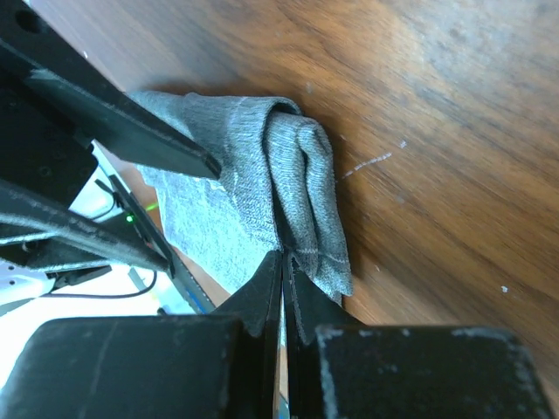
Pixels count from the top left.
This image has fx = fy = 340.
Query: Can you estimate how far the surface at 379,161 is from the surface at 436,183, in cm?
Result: 2.1cm.
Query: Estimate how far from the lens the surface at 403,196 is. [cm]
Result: 11.5cm.
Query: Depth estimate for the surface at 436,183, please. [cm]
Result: 10.2cm.
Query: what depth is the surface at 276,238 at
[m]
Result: 0.141m.
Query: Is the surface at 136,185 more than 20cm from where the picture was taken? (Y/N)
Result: Y.
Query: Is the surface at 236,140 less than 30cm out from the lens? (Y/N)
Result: Y.
